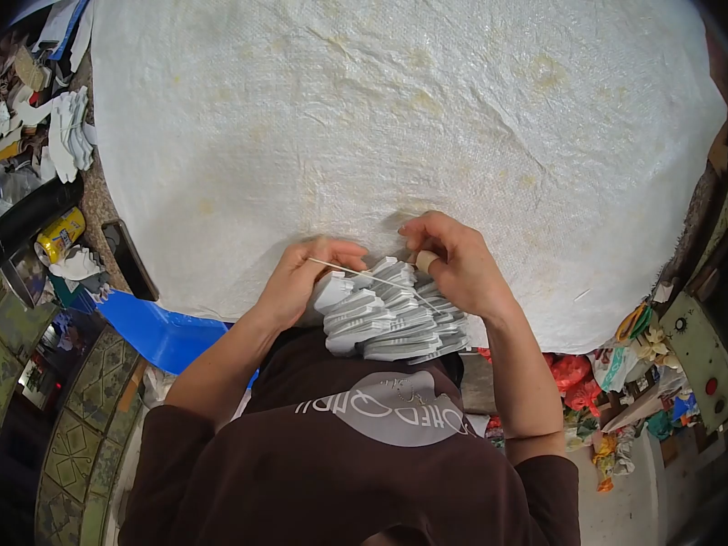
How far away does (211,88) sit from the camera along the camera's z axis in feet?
0.679

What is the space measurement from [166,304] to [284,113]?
0.399m

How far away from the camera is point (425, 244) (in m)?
0.293

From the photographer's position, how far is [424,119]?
0.226 meters

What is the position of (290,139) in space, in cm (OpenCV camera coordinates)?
(-7.2, -13.1, 24.6)

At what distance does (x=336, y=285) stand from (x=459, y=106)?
20.4cm

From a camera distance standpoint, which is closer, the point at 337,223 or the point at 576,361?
the point at 337,223

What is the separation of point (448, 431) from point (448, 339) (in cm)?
10.3

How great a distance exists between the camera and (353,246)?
28.4 centimetres

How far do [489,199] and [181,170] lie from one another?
0.353 meters

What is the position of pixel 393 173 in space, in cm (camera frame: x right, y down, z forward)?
(2.9, -9.8, 26.2)

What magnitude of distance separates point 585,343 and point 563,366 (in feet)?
2.455

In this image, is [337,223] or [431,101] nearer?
[431,101]

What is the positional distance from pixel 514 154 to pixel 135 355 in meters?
2.925

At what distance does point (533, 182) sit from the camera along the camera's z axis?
0.813 feet

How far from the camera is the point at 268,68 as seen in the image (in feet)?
0.649

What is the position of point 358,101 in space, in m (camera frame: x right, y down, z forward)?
(-0.004, -0.156, 0.220)

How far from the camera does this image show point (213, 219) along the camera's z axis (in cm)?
30.7

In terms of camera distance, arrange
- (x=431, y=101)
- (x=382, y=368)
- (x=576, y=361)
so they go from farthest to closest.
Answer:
(x=576, y=361) > (x=382, y=368) > (x=431, y=101)

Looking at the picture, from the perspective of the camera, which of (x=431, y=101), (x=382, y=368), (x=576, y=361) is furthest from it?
(x=576, y=361)

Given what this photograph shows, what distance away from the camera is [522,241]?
29.6 centimetres

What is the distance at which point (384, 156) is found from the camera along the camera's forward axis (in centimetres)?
25.2
